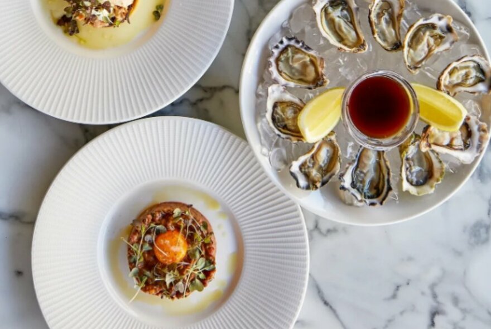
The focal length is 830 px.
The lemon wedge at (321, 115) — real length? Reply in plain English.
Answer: It's about 5.5 centimeters long.
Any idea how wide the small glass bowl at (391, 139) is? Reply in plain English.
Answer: Something like 7.0 centimeters.
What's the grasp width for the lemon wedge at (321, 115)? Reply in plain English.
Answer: Somewhere near 3.2 centimeters.
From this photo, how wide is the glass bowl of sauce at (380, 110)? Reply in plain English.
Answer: roughly 7.0 centimeters
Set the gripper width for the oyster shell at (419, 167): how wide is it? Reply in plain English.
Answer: I'd estimate 4.0 centimeters.
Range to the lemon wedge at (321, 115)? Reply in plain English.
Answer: It's roughly 72.8 centimeters from the lens.
